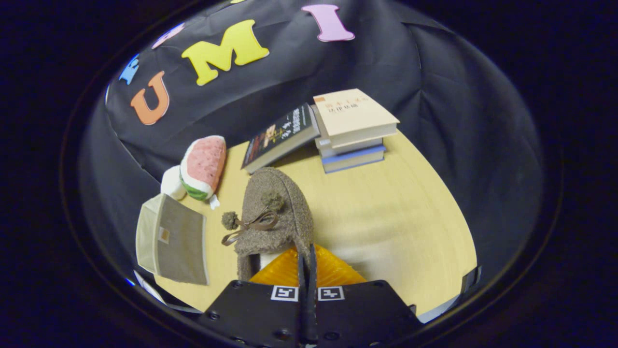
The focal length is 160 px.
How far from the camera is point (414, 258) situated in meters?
0.199

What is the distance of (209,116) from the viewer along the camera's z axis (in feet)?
1.883

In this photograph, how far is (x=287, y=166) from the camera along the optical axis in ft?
1.505

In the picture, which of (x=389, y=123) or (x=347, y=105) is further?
(x=347, y=105)

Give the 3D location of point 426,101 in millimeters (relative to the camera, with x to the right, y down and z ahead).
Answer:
(591, -450, 548)

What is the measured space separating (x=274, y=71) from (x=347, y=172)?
55.7 centimetres

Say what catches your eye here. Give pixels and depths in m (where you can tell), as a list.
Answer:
- dark book [280,137]: 0.406 m
- wooden table [400,217]: 0.270 m
- grey-and-beige fabric storage box [171,239]
- brown fuzzy shoe [276,212]
- watermelon-slice plush [205,166]: 0.413 m

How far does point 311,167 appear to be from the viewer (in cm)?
43.3

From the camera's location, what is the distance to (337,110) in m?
0.380

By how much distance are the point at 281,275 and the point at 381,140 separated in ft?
1.219

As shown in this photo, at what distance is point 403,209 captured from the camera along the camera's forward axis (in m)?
0.280

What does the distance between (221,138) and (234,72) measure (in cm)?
34.6

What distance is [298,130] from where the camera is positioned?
0.373 m

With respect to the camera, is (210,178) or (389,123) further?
(210,178)

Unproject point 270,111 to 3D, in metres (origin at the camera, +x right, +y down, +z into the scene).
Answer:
(-0.195, -0.340, 0.634)

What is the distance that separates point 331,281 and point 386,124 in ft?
1.125

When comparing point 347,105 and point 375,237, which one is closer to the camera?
point 375,237

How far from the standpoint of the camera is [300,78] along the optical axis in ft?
1.745
